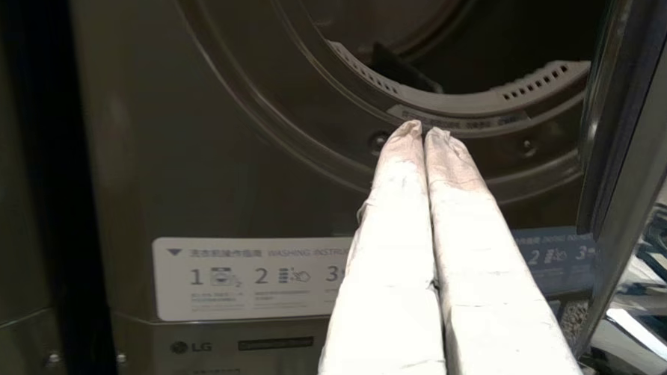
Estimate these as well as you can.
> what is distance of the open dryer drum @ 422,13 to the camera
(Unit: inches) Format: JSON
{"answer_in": 41}
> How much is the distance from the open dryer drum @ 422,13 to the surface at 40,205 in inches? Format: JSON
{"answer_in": 33}
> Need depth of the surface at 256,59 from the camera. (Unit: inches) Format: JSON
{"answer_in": 16}
